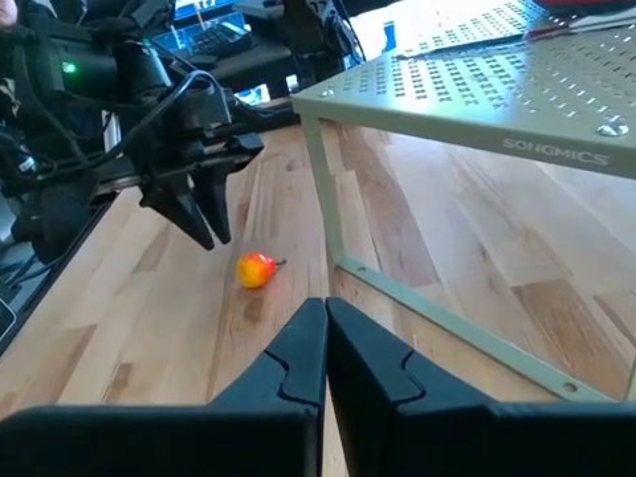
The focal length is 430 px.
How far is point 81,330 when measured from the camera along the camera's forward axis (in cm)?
38.8

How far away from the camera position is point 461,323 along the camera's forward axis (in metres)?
0.302

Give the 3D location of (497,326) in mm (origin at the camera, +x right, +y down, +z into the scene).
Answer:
(120, 59, 296)

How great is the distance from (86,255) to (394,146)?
0.413 metres

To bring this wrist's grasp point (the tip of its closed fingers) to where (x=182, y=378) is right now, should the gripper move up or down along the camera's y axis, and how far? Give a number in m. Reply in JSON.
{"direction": "down", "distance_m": 0.086}

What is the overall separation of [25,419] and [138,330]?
371mm

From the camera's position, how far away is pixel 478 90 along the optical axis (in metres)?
0.234

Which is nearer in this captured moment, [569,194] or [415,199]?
[569,194]

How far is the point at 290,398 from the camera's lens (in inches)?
2.31

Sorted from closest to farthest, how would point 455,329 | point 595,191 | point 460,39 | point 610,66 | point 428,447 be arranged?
1. point 428,447
2. point 610,66
3. point 455,329
4. point 460,39
5. point 595,191

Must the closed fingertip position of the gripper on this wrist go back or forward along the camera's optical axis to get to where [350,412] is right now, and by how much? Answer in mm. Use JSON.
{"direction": "back", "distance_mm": 30}

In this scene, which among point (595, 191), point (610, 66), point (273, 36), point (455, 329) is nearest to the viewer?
point (610, 66)

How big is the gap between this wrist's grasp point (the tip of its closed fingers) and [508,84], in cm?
18.6

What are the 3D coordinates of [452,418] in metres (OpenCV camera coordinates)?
(0.013, 0.018, 0.043)

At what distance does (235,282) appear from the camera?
0.400 m

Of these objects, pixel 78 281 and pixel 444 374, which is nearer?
pixel 444 374

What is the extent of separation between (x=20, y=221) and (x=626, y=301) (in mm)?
1524

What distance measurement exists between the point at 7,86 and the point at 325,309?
1.719 m

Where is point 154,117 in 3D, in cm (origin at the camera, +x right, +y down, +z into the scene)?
(-14.2, -10.5, 36.3)

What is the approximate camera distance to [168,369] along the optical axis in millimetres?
326

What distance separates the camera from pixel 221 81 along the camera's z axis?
0.962m

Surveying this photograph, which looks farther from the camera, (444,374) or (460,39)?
(460,39)

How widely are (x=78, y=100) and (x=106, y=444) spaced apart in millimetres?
384

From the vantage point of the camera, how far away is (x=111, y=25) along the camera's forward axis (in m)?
0.359

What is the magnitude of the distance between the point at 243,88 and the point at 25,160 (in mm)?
477

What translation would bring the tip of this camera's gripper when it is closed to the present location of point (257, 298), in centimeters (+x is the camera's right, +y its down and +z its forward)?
(-5.6, 3.4, 26.3)

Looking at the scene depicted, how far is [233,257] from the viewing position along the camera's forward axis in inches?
17.11
